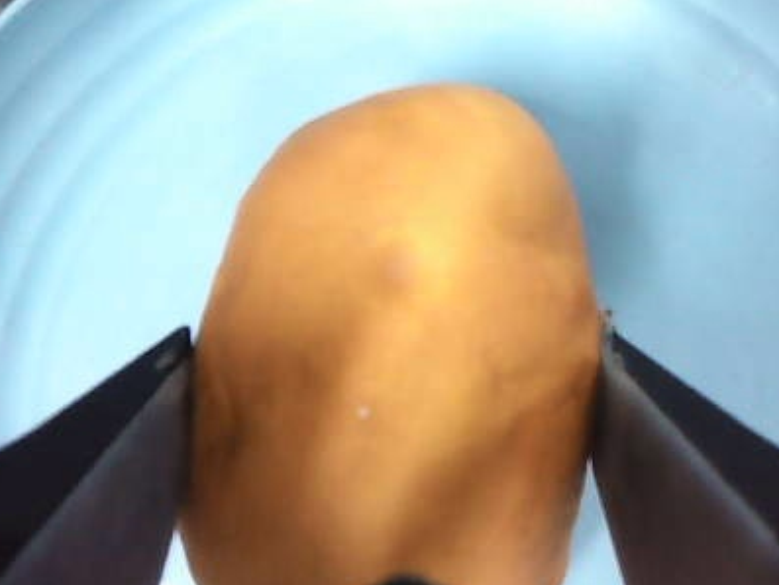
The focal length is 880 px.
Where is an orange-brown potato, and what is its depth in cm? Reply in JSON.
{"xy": [401, 332], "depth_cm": 9.9}
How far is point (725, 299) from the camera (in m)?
0.161
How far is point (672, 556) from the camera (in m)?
0.100
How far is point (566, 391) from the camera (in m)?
0.110
